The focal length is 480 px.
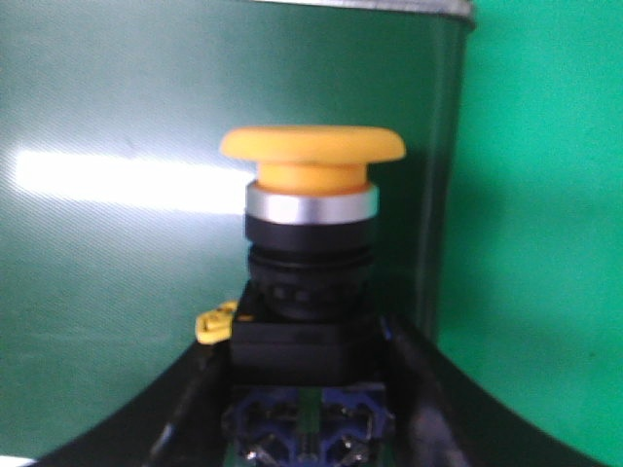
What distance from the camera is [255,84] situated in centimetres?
15.0

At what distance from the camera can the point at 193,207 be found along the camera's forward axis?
0.502 feet

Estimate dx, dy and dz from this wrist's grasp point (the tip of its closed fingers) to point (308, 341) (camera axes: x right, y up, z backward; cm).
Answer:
(-0.3, 0.9, 2.5)

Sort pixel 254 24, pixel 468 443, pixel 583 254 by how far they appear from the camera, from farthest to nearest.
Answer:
pixel 583 254, pixel 254 24, pixel 468 443

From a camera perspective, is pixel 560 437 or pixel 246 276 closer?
pixel 246 276

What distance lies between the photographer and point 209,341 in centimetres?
9.5

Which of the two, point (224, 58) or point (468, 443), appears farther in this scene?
point (224, 58)

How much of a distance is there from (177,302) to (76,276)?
0.033 metres

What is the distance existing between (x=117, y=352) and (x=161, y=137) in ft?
0.230

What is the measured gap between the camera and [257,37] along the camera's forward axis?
14.9 cm

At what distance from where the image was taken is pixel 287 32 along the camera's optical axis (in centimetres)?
14.9

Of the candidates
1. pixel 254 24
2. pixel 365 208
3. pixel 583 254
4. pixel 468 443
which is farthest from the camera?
pixel 583 254

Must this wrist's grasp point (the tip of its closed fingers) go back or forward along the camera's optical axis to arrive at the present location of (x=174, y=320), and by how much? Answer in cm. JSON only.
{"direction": "forward", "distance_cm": 3.7}

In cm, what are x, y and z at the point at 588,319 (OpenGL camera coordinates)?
(12.6, -4.4, -21.8)

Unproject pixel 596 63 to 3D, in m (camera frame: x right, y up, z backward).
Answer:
(0.130, 0.071, -0.218)

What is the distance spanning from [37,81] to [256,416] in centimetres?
12.4

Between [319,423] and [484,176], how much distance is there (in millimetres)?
156

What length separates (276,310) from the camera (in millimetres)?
96

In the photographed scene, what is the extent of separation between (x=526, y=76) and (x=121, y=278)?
7.42 inches

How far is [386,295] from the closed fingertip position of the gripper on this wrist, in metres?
0.044

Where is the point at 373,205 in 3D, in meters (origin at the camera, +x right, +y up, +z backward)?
(0.013, 0.003, -0.097)

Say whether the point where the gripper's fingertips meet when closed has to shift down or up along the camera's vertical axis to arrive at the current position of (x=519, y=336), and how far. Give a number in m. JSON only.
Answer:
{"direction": "down", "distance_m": 0.020}

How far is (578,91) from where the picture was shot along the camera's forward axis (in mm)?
218

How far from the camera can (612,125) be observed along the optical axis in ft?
0.717

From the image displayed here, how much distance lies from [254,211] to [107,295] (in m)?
0.083

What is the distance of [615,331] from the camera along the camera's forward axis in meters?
0.219

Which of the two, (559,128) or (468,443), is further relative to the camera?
(559,128)
